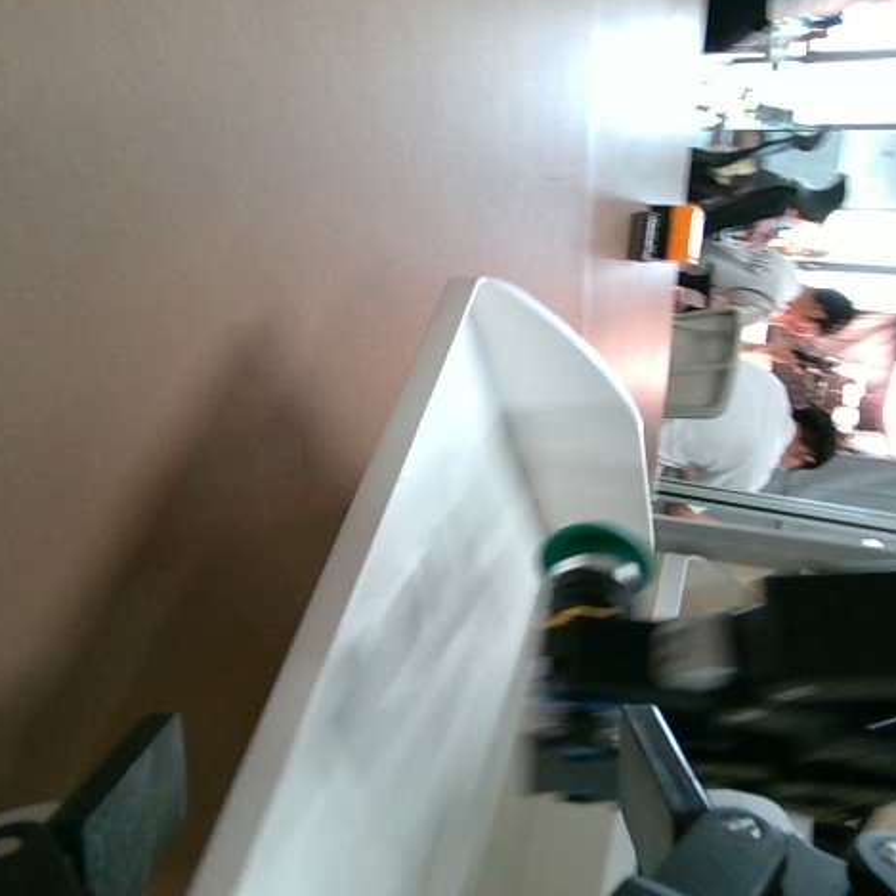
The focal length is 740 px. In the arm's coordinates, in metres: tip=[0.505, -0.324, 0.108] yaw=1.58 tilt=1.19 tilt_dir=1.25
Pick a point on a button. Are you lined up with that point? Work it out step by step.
Button: pixel (593, 553)
Going straight down, the gripper lands at: (307, 695)
Error right in the picture ≈ 0.126 m
Error up in the picture ≈ -0.023 m (measured in the arm's xy plane; from this camera angle, the point appears above the landing spot)
Picture right, in the arm's axes = (cos(yaw), sin(yaw)) = (cos(1.58), sin(1.58)) = (-0.009, 1.000)
Picture up, in the arm's axes = (-sin(yaw), cos(yaw)) = (-1.000, -0.009)
Move = error right · picture right + error up · picture up = 0.126 · (-0.009, 1.000) + (-0.023) · (-1.000, -0.009) = (0.022, 0.126) m
Target = tip + move = (0.505, -0.324) + (0.022, 0.126) = (0.527, -0.198) m
Distance to move = √(0.022² + 0.126²) = 0.128 m
Lined up (within 0.02 m)? 0.128 ≥ 0.02, so no
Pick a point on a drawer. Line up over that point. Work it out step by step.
Drawer: pixel (407, 610)
Going straight down, the gripper lands at: (307, 695)
Error right in the picture ≈ 0.080 m
Error up in the picture ≈ -0.032 m (measured in the arm's xy plane; from this camera angle, the point appears above the landing spot)
Picture right, in the arm's axes = (cos(yaw), sin(yaw)) = (cos(1.58), sin(1.58)) = (-0.009, 1.000)
Picture up, in the arm's axes = (-sin(yaw), cos(yaw)) = (-1.000, -0.009)
Move = error right · picture right + error up · picture up = 0.080 · (-0.009, 1.000) + (-0.032) · (-1.000, -0.009) = (0.031, 0.080) m
Target = tip + move = (0.505, -0.324) + (0.031, 0.080) = (0.536, -0.244) m
Distance to move = √(0.031² + 0.080²) = 0.086 m
Lined up before moving (within 0.02 m)? 0.086 ≥ 0.02, so no
